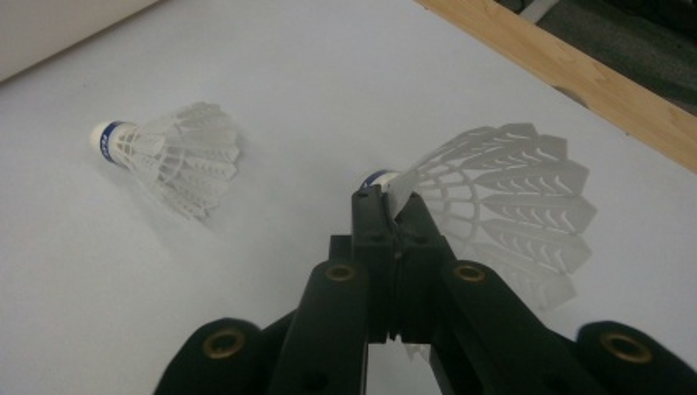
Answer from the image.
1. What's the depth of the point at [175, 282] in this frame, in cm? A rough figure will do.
About 20 centimeters.
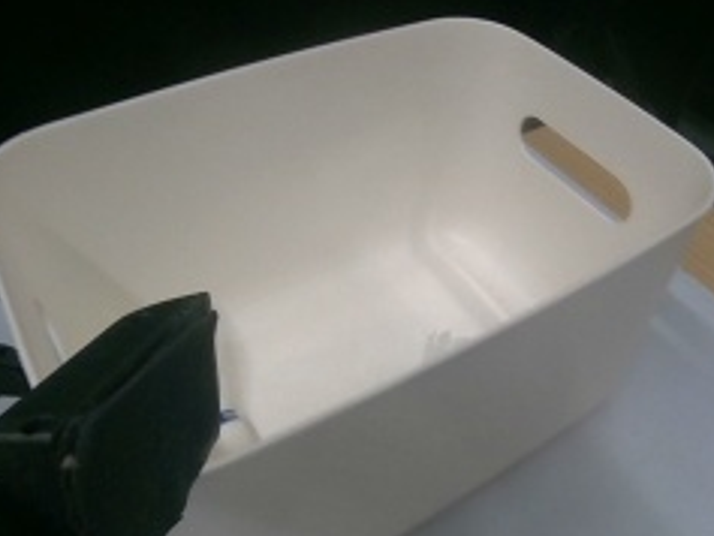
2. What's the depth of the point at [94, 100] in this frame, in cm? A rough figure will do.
About 123 centimeters.
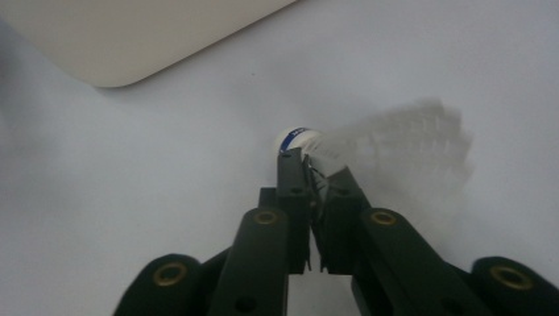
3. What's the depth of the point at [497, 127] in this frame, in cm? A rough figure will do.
About 16 centimeters.
